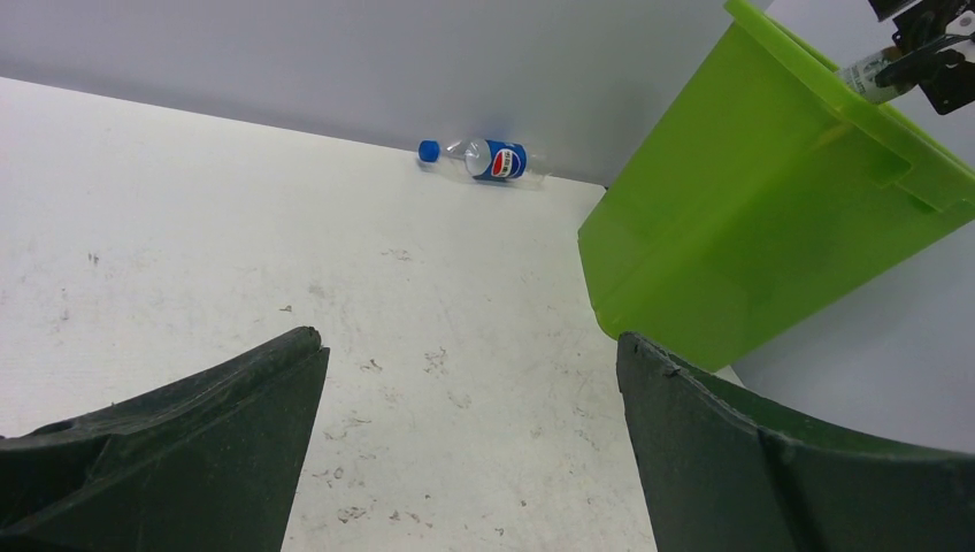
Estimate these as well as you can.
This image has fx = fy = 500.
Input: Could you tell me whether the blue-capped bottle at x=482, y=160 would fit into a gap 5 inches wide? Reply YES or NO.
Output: YES
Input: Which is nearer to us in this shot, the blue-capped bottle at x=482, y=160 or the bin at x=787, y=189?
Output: bin
